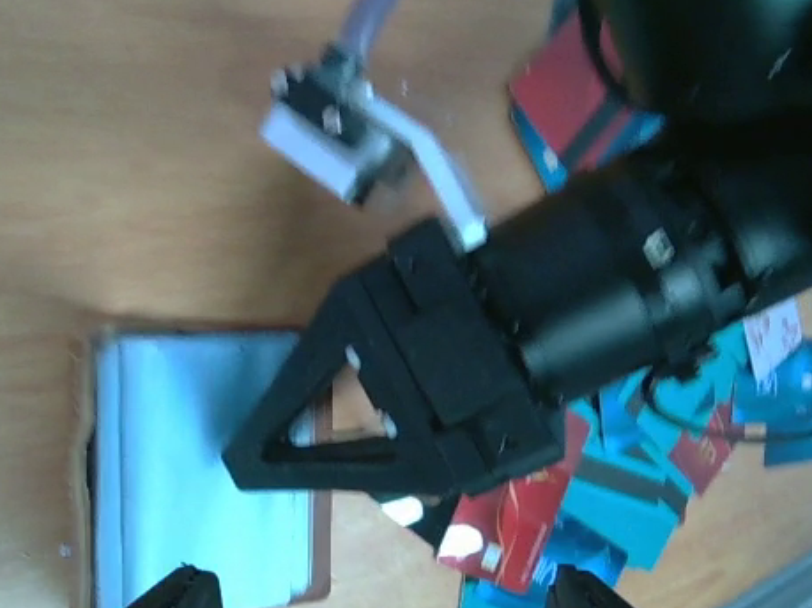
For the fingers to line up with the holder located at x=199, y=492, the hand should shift 6.1 cm to the left.
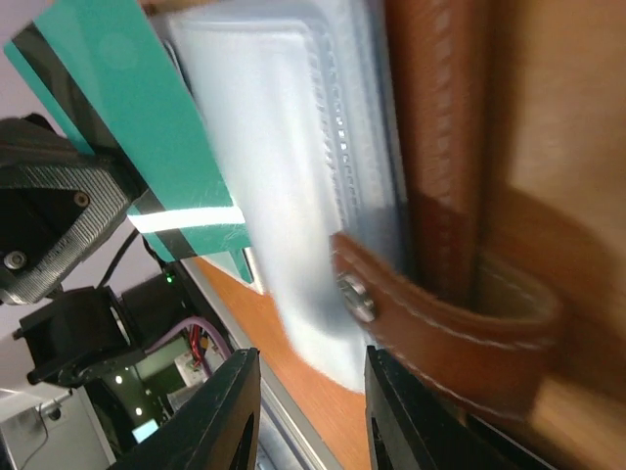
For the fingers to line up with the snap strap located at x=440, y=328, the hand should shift 1.9 cm to the right.
